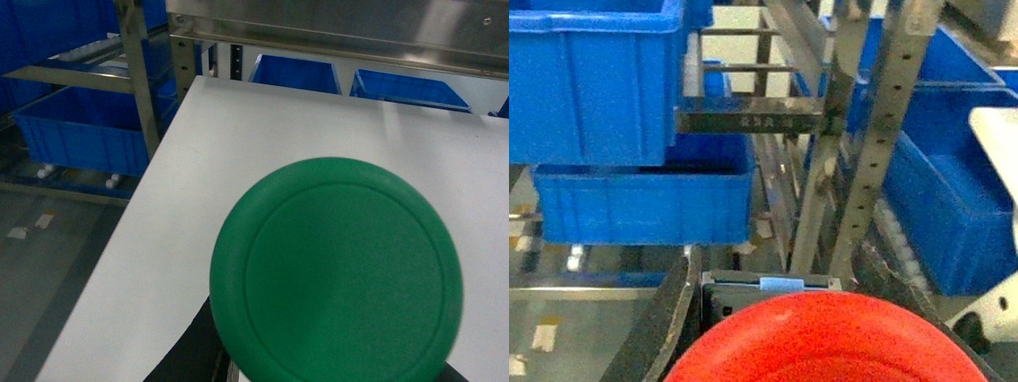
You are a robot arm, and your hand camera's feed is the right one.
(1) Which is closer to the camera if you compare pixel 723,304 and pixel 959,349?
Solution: pixel 959,349
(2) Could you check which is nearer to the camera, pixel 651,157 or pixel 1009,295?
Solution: pixel 651,157
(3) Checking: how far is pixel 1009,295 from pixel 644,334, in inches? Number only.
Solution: 27.5
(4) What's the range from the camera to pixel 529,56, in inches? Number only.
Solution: 18.8
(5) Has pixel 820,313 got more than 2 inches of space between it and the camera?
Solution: Yes.
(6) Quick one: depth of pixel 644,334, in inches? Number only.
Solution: 2.8
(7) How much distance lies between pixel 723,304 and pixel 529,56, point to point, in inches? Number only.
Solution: 18.3
